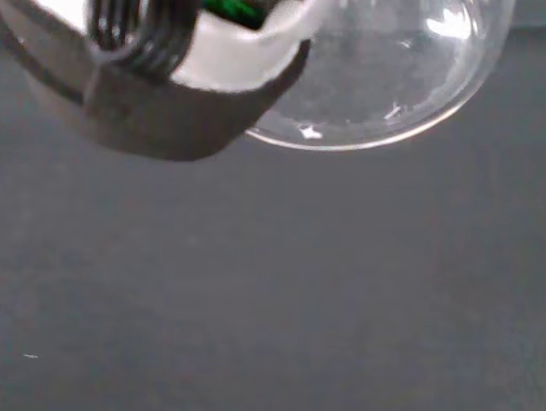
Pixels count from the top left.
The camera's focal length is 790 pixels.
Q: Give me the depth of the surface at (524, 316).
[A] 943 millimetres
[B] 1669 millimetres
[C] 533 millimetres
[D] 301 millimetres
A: D
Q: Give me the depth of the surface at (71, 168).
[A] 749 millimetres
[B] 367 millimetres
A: B
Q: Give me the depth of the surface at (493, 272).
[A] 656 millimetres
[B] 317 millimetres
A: B
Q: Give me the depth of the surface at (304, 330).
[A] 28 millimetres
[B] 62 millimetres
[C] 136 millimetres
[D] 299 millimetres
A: D
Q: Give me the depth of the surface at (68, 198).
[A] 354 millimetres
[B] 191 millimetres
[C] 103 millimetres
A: A
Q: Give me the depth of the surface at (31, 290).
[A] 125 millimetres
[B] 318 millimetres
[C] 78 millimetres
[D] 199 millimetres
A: B
